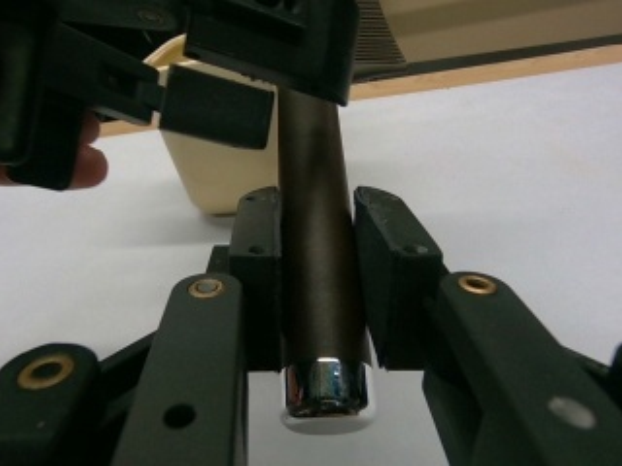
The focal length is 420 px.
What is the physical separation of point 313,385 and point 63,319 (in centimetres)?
22.9

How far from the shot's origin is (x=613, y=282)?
201 millimetres

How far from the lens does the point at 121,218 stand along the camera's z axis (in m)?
0.329

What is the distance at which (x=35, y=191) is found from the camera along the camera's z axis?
0.407 meters

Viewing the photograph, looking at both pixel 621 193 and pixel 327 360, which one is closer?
pixel 327 360

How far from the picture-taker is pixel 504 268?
21.9 centimetres

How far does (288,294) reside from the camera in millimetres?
84

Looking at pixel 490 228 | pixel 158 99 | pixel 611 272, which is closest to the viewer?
pixel 158 99

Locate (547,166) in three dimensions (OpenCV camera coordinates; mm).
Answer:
(153, -44, 282)

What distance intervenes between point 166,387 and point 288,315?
0.116 ft

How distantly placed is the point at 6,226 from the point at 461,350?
0.414 m

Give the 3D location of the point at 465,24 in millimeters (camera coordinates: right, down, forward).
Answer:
(515, -700, 1437)

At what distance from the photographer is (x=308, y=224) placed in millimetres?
88

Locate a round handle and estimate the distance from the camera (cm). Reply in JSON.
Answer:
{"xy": [313, 243], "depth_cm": 8.7}

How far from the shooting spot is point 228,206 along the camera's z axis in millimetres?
288

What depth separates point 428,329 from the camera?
0.249 ft

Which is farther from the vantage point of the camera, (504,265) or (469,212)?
(469,212)

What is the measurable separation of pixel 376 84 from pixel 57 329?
42.2cm
